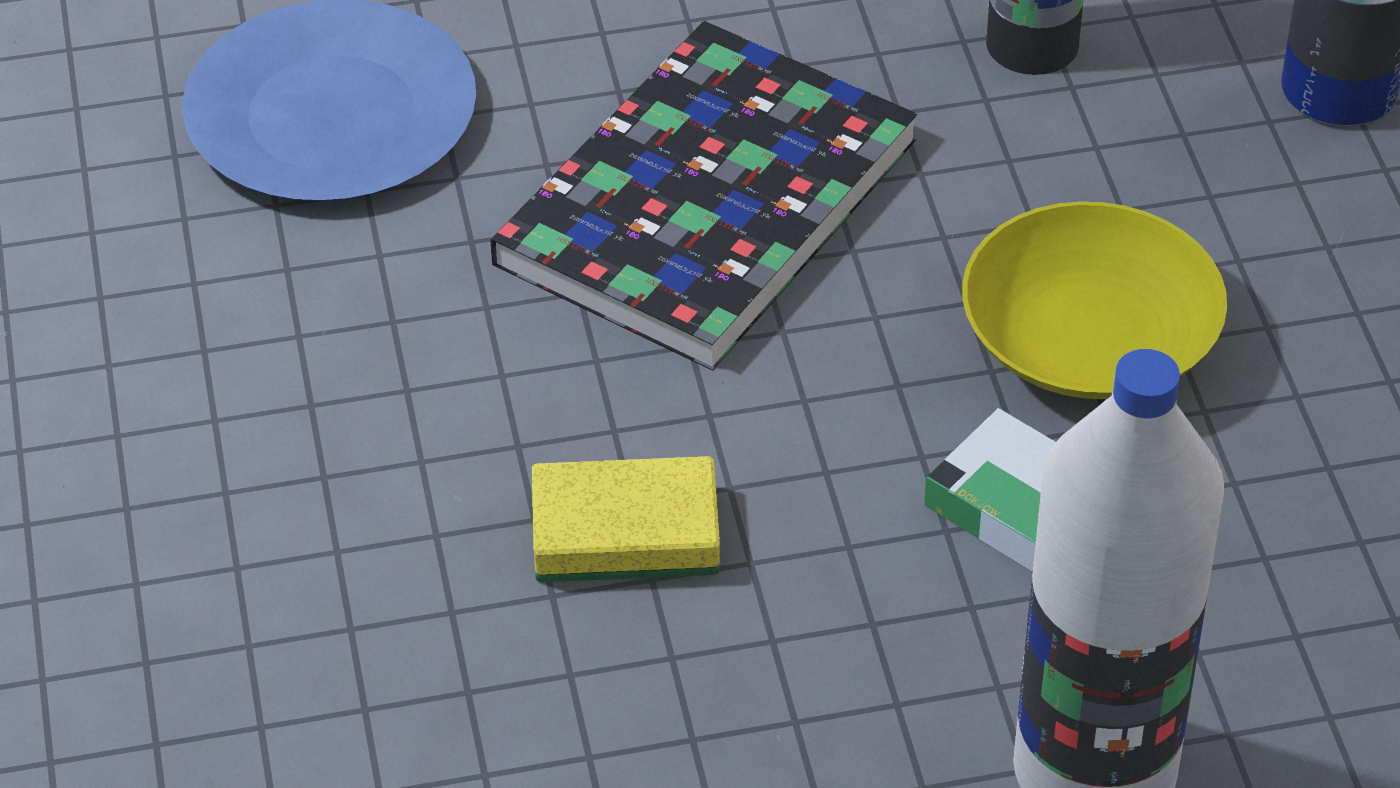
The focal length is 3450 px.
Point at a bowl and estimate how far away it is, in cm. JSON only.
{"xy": [1091, 294], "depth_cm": 207.9}
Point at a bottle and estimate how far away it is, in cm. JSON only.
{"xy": [1118, 589], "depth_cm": 167.3}
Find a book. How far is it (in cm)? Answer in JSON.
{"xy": [705, 193], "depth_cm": 211.2}
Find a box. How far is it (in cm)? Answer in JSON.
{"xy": [994, 485], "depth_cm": 195.0}
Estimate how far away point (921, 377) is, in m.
2.040
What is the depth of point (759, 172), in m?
2.124
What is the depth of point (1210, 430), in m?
2.011
